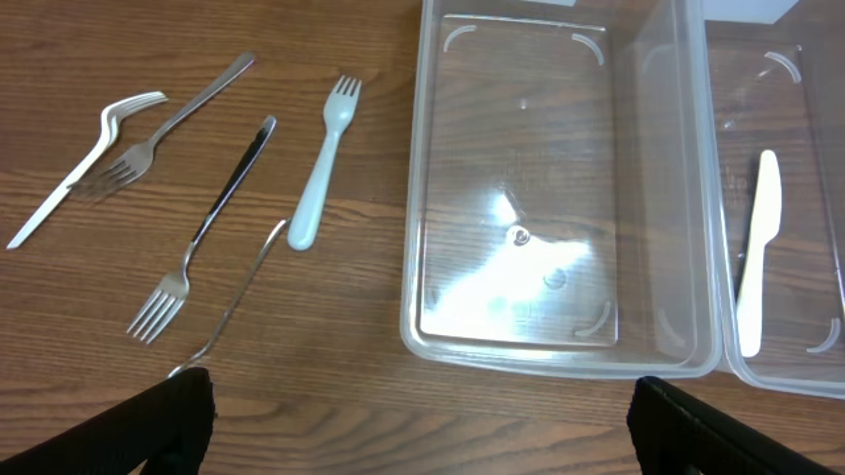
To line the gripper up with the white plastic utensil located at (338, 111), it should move 74 mm left and 9 mm up.
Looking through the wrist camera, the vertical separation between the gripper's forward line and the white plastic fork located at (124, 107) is 14 mm up.
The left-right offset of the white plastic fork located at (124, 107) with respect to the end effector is 254 mm left.
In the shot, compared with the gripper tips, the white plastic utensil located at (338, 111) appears higher.
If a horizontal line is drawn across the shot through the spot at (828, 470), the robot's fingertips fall above it.
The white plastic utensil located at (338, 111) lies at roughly 367 mm from the camera.
